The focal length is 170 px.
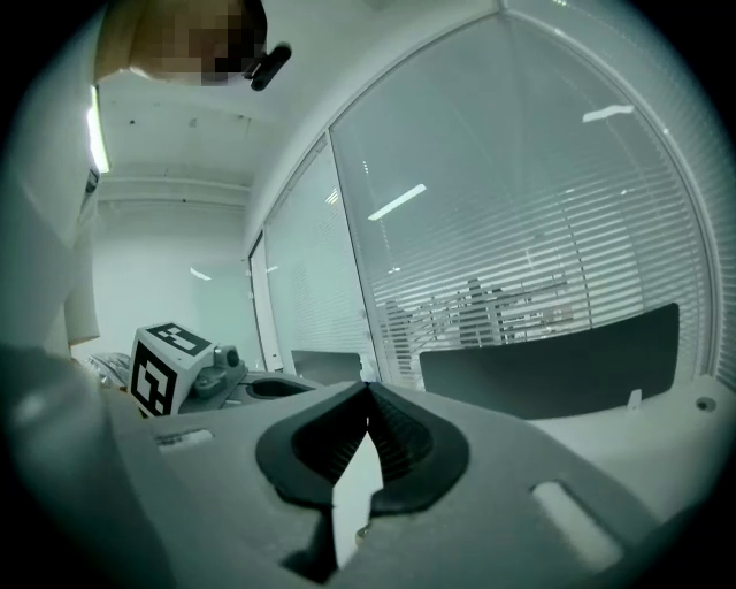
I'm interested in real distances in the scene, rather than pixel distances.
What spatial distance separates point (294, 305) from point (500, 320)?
1.156 metres

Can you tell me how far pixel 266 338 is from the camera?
178.6 centimetres

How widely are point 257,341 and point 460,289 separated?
2.445 m

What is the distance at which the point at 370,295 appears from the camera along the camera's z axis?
2.313 feet

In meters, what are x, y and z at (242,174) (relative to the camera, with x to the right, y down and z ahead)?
(-1.813, -1.697, 1.849)

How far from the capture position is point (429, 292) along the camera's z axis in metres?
0.541

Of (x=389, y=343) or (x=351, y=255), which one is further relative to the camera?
(x=351, y=255)

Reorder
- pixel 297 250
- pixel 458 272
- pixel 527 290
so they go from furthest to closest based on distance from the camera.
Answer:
pixel 297 250, pixel 458 272, pixel 527 290

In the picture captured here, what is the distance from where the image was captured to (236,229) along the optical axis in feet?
6.896

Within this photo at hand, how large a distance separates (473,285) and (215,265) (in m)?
2.772

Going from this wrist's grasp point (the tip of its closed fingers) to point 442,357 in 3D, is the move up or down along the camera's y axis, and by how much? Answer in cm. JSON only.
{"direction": "down", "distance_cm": 14.1}

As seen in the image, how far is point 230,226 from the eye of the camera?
205.0 centimetres

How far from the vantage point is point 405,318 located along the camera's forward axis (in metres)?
0.605

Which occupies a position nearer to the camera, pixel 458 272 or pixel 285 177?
pixel 458 272

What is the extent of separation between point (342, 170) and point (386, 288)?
658 millimetres

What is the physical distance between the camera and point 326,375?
3.057 ft

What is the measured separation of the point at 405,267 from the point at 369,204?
0.321 m

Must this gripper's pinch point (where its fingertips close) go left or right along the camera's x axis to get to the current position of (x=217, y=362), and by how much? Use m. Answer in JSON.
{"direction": "left", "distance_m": 0.135}

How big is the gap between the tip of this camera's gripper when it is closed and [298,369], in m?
1.299

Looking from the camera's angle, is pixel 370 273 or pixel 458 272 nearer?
pixel 458 272

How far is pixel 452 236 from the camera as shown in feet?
1.571

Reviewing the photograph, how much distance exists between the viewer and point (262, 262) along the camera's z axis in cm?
169.6

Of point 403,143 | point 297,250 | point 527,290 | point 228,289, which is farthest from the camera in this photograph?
point 228,289

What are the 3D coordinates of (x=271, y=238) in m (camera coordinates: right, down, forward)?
(-0.892, -0.502, 1.426)

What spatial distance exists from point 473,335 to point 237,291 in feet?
8.477

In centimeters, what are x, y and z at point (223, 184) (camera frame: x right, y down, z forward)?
(-200.4, -149.7, 173.0)

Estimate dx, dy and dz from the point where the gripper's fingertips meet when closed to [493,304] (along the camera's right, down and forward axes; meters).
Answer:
(0.342, -0.024, 0.305)
